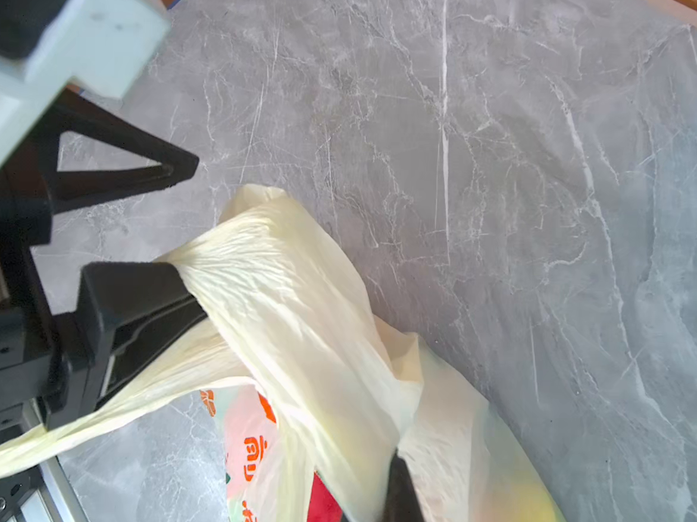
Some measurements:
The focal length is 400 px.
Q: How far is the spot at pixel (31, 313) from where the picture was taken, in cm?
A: It's about 12.6 cm away.
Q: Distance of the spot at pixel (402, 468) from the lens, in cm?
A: 8.8 cm or so.
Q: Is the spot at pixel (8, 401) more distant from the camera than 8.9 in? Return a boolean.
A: false
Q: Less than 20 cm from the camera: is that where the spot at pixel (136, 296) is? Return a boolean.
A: true
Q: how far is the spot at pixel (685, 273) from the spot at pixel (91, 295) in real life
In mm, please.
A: Estimated: 389 mm.
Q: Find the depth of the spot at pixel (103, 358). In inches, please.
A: Roughly 5.6 in from the viewpoint.
